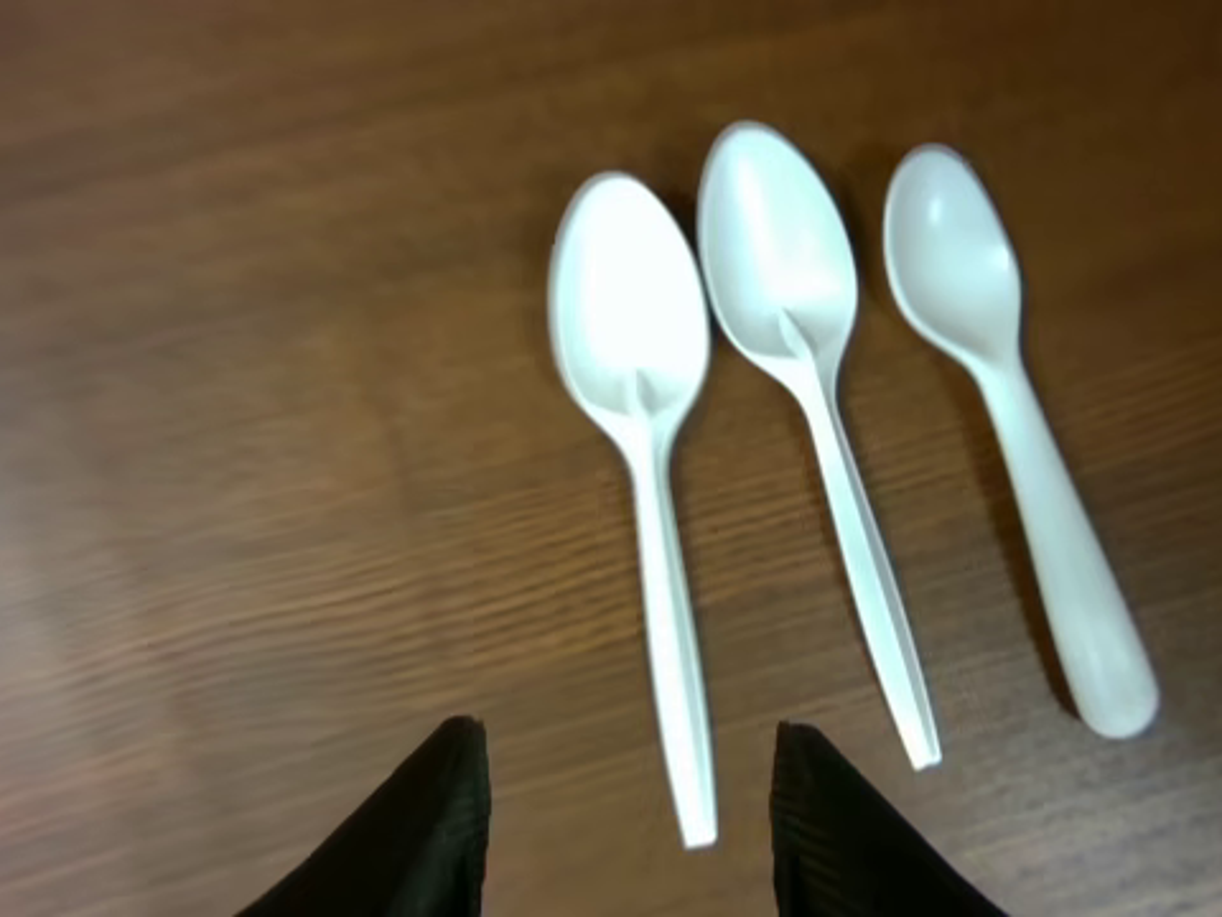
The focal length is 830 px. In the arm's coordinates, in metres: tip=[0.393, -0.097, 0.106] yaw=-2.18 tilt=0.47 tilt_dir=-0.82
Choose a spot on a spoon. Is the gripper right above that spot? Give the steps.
Spoon: pixel (950, 258)
Where the gripper would land: (582, 603)
Offset right in the image ≈ 0.092 m
Offset up in the image ≈ 0.089 m
Image right, in the arm's axes = (cos(yaw), sin(yaw)) = (cos(-2.18), sin(-2.18)) = (-0.572, -0.820)
Image up, in the arm's axes = (-sin(yaw), cos(yaw)) = (0.820, -0.572)
Move = offset right × image right + offset up × image up = 0.092 × (-0.572, -0.820) + 0.089 × (0.820, -0.572) = (0.020, -0.126) m
New position = tip + move = (0.393, -0.097) + (0.020, -0.126) = (0.413, -0.223) m
Length of the move = √(0.020² + (-0.126)²) = 0.128 m
Lined up (within 0.02 m)? 0.128 ≥ 0.02, so no
